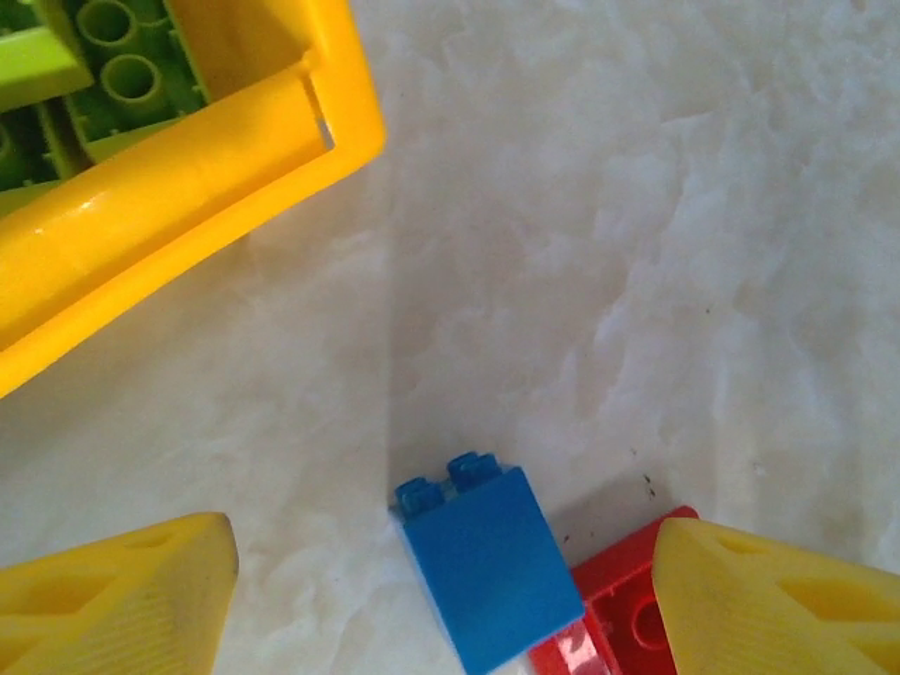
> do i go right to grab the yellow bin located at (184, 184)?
No.
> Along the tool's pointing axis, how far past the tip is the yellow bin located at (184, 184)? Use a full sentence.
The gripper's remaining advance to be level with the yellow bin located at (184, 184) is 5.3 cm.
